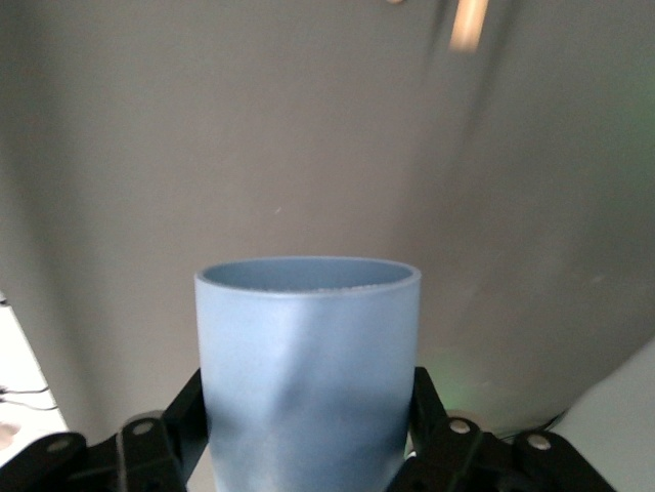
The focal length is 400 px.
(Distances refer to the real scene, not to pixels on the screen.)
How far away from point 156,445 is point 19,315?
0.88 metres

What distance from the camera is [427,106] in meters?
0.49

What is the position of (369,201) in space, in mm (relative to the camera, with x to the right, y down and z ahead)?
(58, -67, 579)

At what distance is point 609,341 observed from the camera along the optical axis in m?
0.74

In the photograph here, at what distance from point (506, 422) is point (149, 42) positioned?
102.2 centimetres

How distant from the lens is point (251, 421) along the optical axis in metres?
0.12

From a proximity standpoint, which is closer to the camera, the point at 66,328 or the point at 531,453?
the point at 531,453

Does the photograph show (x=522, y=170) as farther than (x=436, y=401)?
Yes

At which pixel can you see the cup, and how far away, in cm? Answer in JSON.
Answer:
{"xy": [307, 359], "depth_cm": 10.7}

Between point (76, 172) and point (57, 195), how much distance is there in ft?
0.20

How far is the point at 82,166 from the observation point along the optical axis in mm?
569

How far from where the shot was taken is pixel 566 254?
61.6 cm

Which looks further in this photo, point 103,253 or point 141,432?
point 103,253

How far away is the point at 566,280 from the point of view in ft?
2.12

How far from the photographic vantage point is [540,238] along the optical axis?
60.0 cm

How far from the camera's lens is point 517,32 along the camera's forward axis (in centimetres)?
43.4

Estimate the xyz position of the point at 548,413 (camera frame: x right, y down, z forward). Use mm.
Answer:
(498, 379, 896)

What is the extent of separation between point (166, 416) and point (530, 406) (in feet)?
3.16
